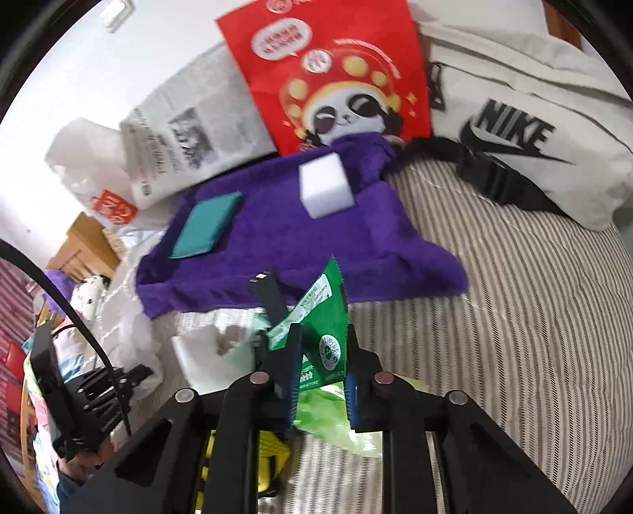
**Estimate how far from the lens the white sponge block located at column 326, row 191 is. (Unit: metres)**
About 0.243 metres

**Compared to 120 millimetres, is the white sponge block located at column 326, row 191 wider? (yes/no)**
No

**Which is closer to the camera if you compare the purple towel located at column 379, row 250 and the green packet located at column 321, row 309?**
The green packet

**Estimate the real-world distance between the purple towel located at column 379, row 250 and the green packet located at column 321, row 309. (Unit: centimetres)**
About 8.9 centimetres

